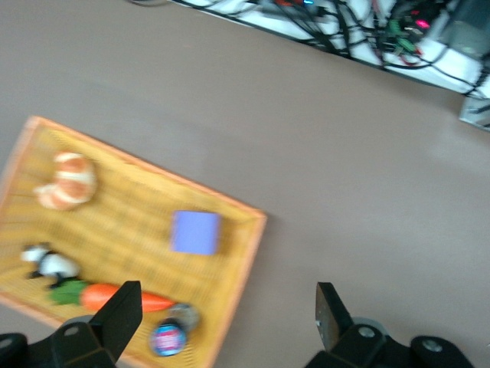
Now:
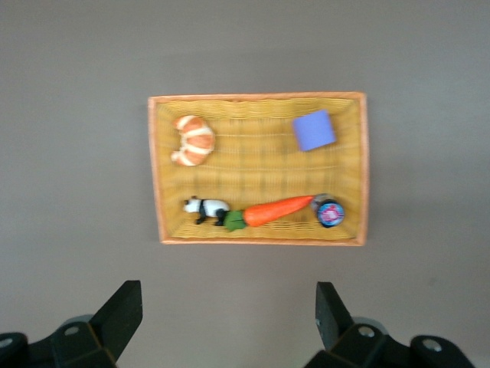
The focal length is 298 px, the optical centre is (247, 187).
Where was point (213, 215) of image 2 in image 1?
[51, 275]
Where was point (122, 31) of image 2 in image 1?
[56, 36]
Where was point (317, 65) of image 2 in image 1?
[240, 160]
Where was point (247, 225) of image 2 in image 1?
[81, 305]
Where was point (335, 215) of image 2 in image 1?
[172, 344]
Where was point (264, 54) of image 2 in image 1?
[190, 125]
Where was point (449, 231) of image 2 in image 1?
out of view
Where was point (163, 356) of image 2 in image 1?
out of view
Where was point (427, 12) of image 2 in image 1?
[373, 157]
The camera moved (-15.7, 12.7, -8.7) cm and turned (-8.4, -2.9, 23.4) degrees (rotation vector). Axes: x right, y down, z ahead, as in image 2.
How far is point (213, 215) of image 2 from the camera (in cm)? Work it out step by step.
In image 1: (51, 275)
Lens distortion: small
Corrected for the turn = (51, 275) rotated by (8.4, 2.9, -23.4) degrees = (118, 290)
Parallax in x = 118 - 213 = -95 px
Pixels from centre = 118 - 247 = -129 px
Depth = (focal length * move right - pixels from centre * move ahead) / parallax = (298 * (-15.7) - (-129) * (-8.7)) / (-95) = (-4678.6 - 1122.3) / (-95) = -5800.9 / (-95) = 61.1 cm
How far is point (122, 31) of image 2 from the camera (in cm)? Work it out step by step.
In image 1: (56, 36)
Lens distortion: small
Corrected for the turn = (56, 36) rotated by (8.4, 2.9, -23.4) degrees = (11, 76)
Parallax in x = 11 - 122 = -111 px
Pixels from centre = 11 - 247 = -236 px
Depth = (focal length * move right - pixels from centre * move ahead) / parallax = (298 * (-15.7) - (-236) * (-8.7)) / (-111) = (-4678.6 - 2053.2) / (-111) = -6731.8 / (-111) = 60.6 cm
